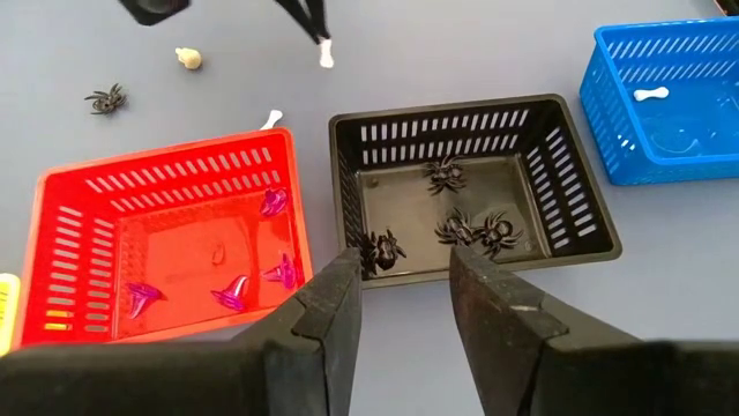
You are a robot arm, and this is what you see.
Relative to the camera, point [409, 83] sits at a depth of 31.6cm.
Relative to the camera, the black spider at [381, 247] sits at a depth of 25.9cm.
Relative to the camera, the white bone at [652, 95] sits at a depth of 30.0cm.
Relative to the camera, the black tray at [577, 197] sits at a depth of 23.1cm.
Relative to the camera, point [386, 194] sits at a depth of 27.7cm.
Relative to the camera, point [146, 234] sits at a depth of 26.6cm.
